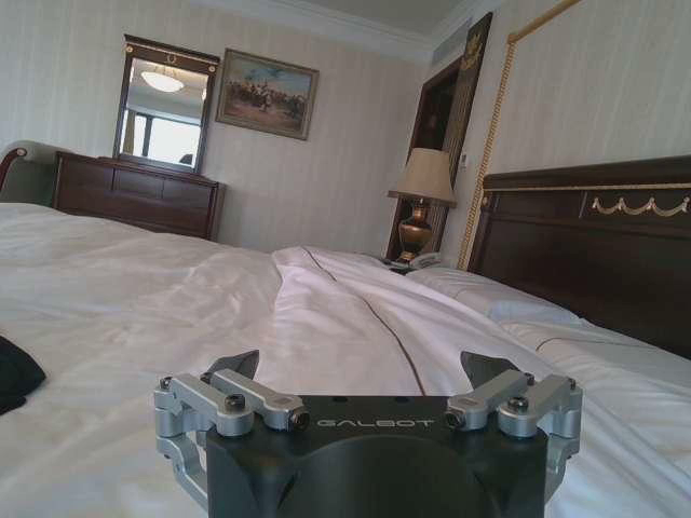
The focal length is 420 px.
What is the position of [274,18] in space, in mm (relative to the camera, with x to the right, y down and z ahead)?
(-544, -2010, 3469)

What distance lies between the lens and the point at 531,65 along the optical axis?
2.044 meters

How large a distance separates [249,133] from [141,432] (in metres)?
3.474

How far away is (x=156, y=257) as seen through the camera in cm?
122.2

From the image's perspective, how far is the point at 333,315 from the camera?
0.661 meters

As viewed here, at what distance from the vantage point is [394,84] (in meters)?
3.698

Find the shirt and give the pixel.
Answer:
(16,372)

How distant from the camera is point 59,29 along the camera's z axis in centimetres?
325.5

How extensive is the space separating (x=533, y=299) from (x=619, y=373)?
749 mm

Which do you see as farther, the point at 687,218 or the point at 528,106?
the point at 528,106

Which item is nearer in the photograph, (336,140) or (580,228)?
(580,228)

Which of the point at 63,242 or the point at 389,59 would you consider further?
the point at 389,59

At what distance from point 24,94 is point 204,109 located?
4.527ft

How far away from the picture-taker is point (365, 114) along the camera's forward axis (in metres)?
3.704

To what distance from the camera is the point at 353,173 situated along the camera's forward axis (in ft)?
12.366

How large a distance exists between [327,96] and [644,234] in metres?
2.937

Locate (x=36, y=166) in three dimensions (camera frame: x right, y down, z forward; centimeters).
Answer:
(-210.5, -65.6, 289.1)

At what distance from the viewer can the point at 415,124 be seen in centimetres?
368.1
